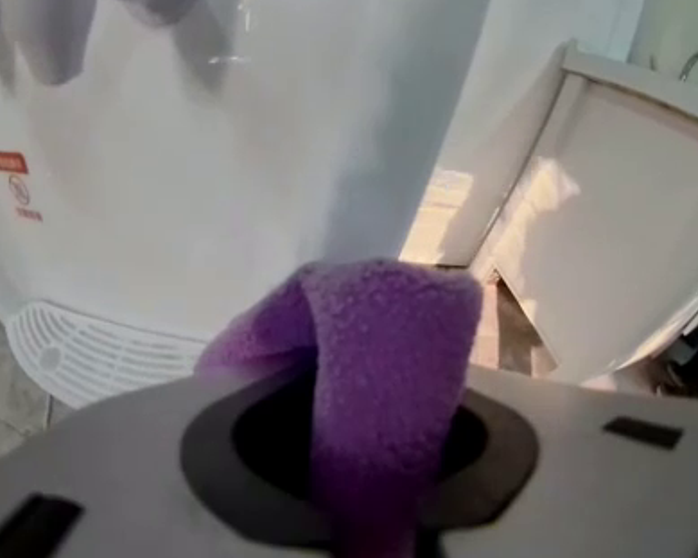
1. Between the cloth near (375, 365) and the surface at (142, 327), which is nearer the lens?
The cloth near (375, 365), I think.
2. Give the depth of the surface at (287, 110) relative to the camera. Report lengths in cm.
The depth is 7.6 centimeters.
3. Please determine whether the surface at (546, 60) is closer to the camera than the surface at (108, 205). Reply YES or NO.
NO
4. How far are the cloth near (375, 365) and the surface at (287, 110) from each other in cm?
Best guess: 8.1 centimeters.
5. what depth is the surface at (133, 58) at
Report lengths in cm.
I'd estimate 5.8 centimeters.
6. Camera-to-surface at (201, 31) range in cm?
Somewhere near 5.6 centimeters.
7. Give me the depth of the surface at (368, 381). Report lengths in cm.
Roughly 6.9 centimeters from the viewpoint.
